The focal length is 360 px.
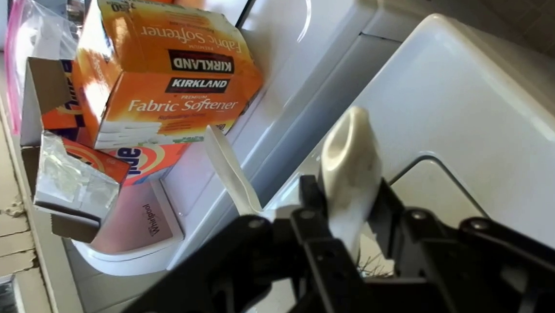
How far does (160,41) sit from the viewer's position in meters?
0.367

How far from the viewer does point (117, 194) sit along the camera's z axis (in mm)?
482

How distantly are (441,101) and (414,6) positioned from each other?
19.3cm

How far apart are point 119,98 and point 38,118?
0.882 ft

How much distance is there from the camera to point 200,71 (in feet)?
1.273

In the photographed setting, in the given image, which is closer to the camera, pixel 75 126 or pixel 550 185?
pixel 550 185

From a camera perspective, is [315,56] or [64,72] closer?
[315,56]

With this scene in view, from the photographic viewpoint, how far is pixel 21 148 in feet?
1.938

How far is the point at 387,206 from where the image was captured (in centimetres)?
14.1

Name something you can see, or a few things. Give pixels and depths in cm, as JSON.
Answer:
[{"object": "neighboring white machine", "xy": [196, 192], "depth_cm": 62.8}]

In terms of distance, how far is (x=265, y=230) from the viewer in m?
0.117

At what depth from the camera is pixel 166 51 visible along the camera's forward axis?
0.365 meters

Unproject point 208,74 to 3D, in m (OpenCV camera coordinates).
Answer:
(-0.077, -0.091, 0.396)

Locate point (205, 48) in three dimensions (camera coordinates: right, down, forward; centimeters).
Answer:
(-8.0, -12.0, 39.7)

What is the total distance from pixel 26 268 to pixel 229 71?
74.3cm

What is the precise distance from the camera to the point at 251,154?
50.5 cm

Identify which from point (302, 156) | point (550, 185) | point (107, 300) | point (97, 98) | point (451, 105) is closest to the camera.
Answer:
point (550, 185)

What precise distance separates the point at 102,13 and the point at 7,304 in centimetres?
75.9
